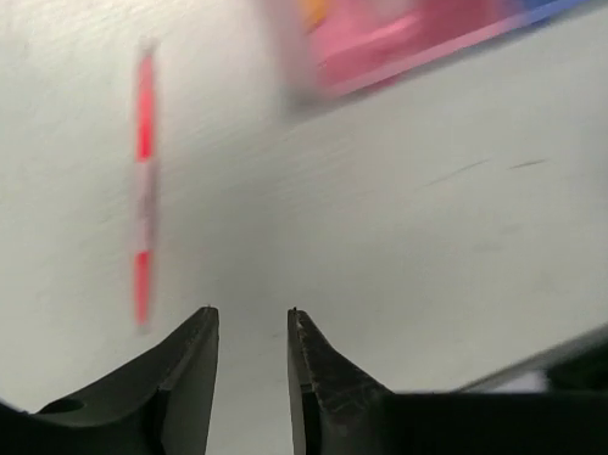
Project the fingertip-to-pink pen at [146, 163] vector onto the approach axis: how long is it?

10.7 centimetres.

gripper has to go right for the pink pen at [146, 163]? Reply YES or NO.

NO.

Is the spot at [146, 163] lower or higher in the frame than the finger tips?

Higher.

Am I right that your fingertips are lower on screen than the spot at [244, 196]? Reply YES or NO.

YES.

